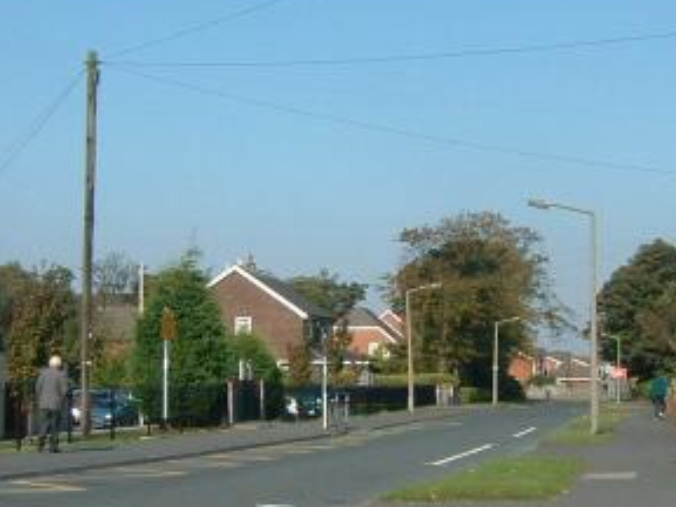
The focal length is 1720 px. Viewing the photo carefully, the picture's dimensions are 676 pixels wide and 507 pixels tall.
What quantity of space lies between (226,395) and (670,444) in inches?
786

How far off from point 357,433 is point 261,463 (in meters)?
17.4

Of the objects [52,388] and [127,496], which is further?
[52,388]

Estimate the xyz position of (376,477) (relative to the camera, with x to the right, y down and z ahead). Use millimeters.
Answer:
(636, 3665, 28118)

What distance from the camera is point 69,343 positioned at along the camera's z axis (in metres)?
67.4

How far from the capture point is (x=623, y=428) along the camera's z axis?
50.3 metres

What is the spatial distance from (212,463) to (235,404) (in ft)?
83.1

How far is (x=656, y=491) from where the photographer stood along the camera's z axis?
23.4m

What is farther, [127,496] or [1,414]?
[1,414]

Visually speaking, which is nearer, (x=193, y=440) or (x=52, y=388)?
(x=52, y=388)

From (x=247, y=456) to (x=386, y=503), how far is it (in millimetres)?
14354

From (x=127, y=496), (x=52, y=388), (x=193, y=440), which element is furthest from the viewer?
(x=193, y=440)

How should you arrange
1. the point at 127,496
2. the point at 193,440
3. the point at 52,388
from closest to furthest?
1. the point at 127,496
2. the point at 52,388
3. the point at 193,440

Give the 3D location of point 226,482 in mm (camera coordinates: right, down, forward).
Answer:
(-1747, 3594, 27101)

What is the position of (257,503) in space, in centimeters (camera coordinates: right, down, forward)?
(-106, 329, 2267)

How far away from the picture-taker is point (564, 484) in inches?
946

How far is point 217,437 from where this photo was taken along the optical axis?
44297 mm

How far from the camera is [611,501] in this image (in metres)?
21.7

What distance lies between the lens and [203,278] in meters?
54.4

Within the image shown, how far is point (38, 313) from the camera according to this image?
2341 inches

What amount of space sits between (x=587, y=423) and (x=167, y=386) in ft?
43.3

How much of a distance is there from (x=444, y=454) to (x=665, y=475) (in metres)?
10.0

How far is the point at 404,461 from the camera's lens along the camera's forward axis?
1318 inches
